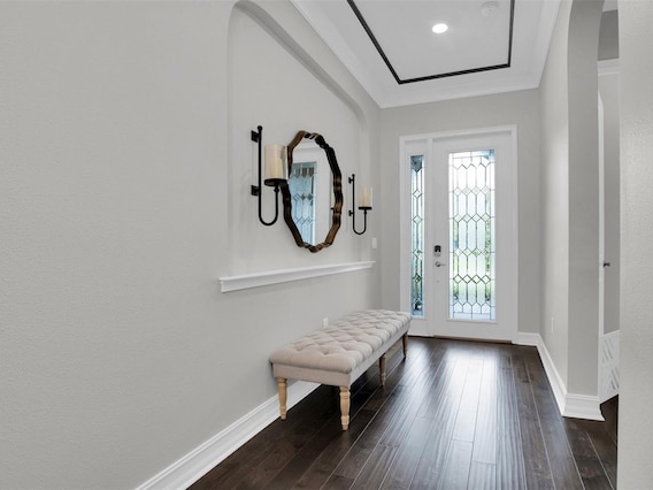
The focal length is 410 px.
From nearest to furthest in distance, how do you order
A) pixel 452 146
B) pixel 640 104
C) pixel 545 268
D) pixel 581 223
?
pixel 640 104 < pixel 581 223 < pixel 545 268 < pixel 452 146

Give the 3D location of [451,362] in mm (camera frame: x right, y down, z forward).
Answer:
(1086, 1024, 3522)

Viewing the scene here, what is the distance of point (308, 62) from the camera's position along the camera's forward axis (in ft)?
10.1

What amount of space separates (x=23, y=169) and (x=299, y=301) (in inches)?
73.1

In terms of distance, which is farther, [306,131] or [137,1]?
[306,131]

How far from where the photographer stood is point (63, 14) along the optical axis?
4.31 ft

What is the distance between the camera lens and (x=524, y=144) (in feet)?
13.6

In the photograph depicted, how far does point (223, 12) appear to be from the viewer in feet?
6.75

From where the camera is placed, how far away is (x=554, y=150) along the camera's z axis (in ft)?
10.0

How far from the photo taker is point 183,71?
1.80 metres

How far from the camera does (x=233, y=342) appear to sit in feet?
6.93

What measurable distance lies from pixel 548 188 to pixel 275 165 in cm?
242

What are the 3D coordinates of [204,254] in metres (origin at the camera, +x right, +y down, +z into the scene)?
(-0.57, 0.05, 1.92)

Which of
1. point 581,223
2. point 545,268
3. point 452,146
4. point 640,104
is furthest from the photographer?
point 452,146

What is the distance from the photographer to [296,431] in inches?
89.3

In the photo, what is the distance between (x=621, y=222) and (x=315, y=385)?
7.30ft

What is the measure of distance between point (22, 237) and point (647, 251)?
1.79 meters

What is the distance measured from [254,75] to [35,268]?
1.71 meters

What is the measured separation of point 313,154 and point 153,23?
62.4 inches

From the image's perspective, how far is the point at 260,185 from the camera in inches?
96.9

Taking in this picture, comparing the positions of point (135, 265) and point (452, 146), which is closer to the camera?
point (135, 265)

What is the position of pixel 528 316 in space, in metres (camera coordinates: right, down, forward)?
(2.08, 0.74, 4.15)
